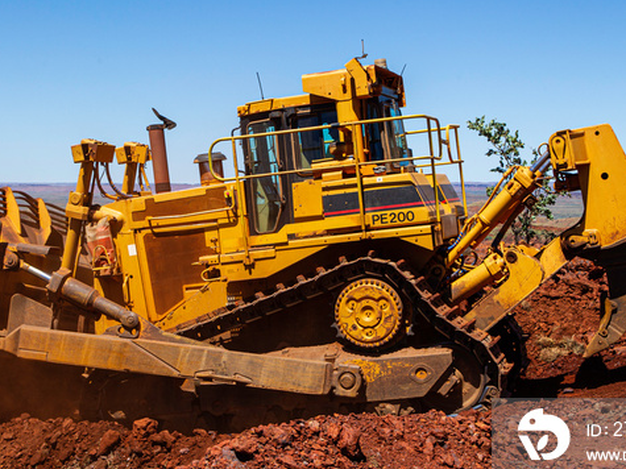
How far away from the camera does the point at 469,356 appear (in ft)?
27.3

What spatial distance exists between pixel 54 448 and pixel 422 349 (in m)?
4.57

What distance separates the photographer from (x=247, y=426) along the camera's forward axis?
8747 millimetres

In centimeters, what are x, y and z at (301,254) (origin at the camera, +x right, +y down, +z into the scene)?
(-14, 23, 834)

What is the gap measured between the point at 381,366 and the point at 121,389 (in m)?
3.32

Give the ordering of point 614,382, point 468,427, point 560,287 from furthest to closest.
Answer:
point 560,287 > point 614,382 > point 468,427

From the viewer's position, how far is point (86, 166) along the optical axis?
8903 mm

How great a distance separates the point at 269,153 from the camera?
8.86m

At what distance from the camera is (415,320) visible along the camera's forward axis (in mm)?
8365

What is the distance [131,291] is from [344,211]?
3103 millimetres

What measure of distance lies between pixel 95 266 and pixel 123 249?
1.46 feet

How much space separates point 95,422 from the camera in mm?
9066

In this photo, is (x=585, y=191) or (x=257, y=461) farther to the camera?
(x=585, y=191)

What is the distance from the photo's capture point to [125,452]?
8.50 m

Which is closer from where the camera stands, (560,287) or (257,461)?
(257,461)

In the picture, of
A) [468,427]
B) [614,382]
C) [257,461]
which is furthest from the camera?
[614,382]

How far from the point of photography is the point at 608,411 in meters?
7.58

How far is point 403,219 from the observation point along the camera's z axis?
818 cm

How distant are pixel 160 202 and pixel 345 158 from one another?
8.04 feet

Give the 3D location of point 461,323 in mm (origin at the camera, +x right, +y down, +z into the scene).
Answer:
(1661, 995, 8228)

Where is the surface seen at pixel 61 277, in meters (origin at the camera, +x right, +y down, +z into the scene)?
(-3.05, 0.52, 8.74)

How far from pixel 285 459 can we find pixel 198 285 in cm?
336
